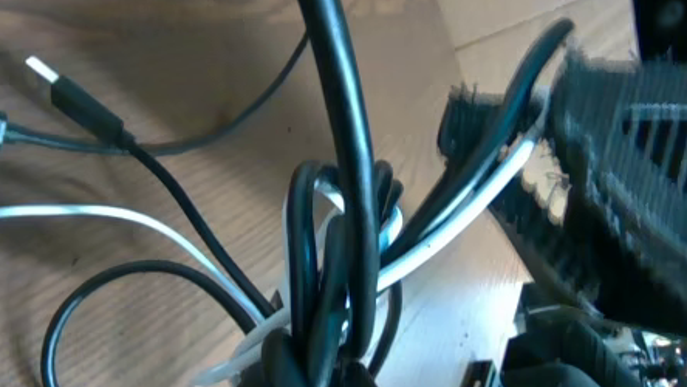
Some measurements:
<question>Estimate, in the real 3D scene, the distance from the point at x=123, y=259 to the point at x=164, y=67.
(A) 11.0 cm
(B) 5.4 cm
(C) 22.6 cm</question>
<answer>A</answer>
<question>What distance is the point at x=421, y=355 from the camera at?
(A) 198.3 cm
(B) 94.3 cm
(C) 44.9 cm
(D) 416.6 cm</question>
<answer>C</answer>
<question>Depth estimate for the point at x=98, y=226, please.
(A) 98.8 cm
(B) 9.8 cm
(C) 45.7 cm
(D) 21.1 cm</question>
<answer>D</answer>
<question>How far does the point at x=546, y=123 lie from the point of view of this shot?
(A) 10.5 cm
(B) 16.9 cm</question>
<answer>A</answer>
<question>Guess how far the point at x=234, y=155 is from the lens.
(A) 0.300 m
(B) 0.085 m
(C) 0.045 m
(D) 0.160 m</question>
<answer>A</answer>
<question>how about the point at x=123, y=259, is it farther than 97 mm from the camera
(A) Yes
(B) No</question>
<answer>A</answer>
